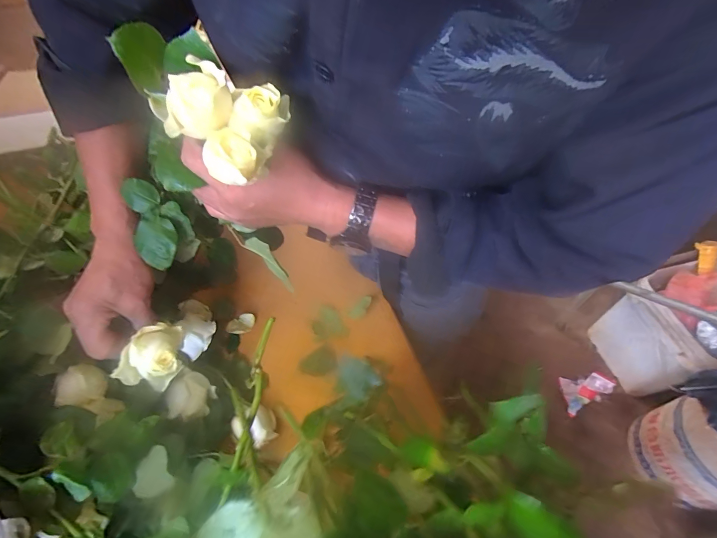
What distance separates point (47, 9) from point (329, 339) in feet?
1.48

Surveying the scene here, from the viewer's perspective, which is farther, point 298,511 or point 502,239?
point 502,239

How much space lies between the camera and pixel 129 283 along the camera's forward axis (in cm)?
37.0

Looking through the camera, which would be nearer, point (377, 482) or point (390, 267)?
point (377, 482)

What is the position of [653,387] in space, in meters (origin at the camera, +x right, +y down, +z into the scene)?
(0.890, 0.358, 1.100)

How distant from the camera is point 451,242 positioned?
0.29 m

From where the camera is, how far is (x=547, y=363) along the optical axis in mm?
1266

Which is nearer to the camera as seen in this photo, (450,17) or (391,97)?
(450,17)

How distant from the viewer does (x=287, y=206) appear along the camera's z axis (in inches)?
12.58

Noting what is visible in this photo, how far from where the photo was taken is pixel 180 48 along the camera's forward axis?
0.889 feet

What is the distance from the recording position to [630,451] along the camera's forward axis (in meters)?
1.09

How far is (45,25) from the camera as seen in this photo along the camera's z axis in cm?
32.4

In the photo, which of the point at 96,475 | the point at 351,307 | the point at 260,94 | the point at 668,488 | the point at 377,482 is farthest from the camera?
the point at 668,488

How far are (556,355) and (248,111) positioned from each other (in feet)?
4.44

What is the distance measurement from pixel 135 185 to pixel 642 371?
1385 mm

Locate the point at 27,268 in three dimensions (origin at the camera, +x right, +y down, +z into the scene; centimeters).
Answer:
(-38.6, -0.1, 42.5)

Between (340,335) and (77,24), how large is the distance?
17.09 inches

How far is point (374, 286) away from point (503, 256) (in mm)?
280

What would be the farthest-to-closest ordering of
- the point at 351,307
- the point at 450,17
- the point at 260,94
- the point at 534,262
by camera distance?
the point at 351,307, the point at 534,262, the point at 260,94, the point at 450,17

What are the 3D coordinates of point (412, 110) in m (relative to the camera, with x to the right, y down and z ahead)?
(0.031, -0.091, 0.209)

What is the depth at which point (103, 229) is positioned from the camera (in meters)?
0.37

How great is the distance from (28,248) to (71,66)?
0.816 feet

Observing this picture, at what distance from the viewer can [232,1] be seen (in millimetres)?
211
